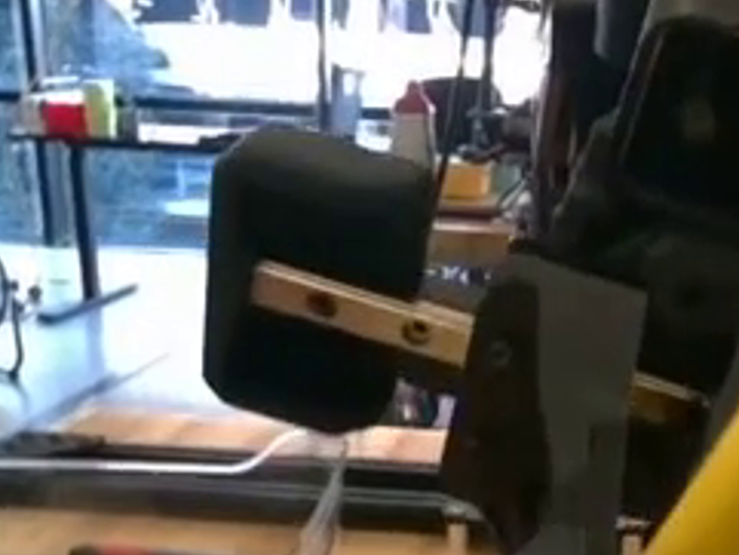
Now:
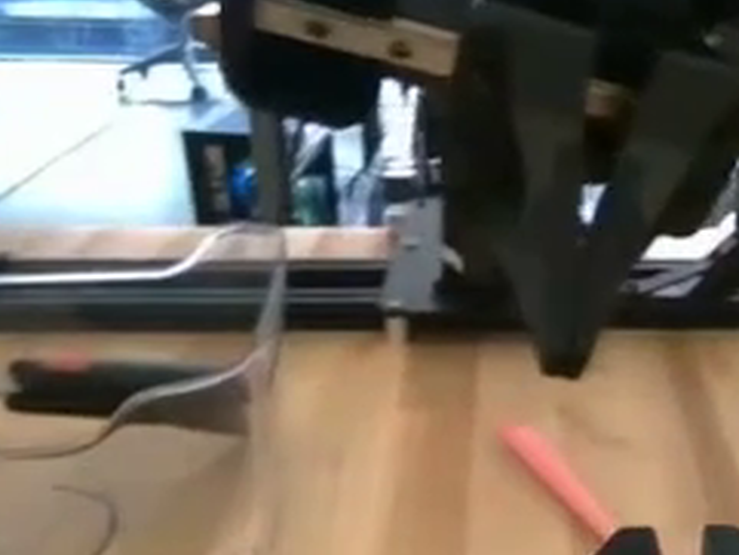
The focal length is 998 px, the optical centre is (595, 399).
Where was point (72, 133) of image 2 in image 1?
hidden
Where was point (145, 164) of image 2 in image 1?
hidden
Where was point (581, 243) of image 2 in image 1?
moved
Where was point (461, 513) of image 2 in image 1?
out of view
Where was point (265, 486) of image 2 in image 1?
out of view
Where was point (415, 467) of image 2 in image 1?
out of view
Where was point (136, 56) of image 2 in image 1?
hidden
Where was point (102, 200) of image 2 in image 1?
hidden
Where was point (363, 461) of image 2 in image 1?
out of view
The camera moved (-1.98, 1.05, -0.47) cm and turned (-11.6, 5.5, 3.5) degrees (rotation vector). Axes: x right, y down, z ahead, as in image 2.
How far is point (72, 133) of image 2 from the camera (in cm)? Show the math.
In image 1: hidden, so can't triangulate
Depth ≈ 379.6 cm
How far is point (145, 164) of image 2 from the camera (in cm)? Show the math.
In image 1: hidden, so can't triangulate
Depth ≈ 350.7 cm
